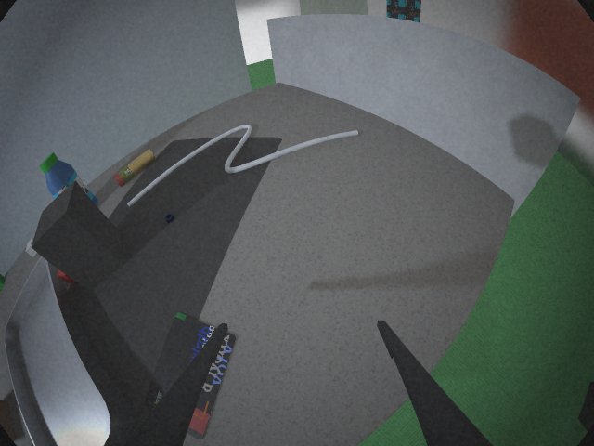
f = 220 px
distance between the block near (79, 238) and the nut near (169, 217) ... 0.100 meters
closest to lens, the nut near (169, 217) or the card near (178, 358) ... the card
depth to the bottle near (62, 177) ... 0.174 meters
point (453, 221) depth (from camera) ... 0.176 meters
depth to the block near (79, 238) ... 0.129 meters
